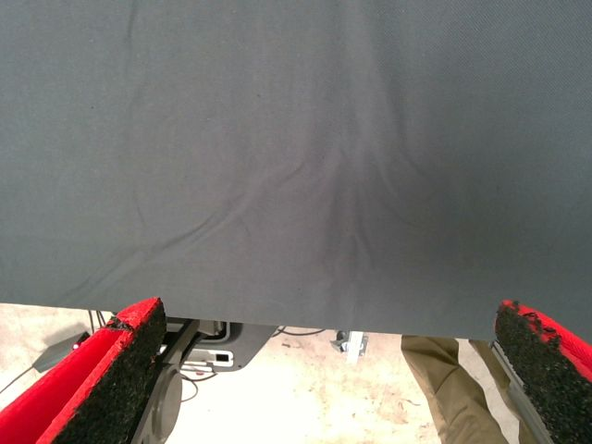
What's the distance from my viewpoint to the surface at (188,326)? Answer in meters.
Looks like 0.786 meters.
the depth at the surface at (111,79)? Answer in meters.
0.232 meters from the camera.
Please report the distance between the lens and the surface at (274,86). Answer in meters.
Somewhere near 0.233 meters.
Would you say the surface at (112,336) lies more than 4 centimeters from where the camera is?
Yes.
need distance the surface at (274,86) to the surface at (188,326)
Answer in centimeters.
Somewhere around 68.5 centimeters.
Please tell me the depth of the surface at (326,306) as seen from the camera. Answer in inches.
Roughly 11.7 inches from the viewpoint.
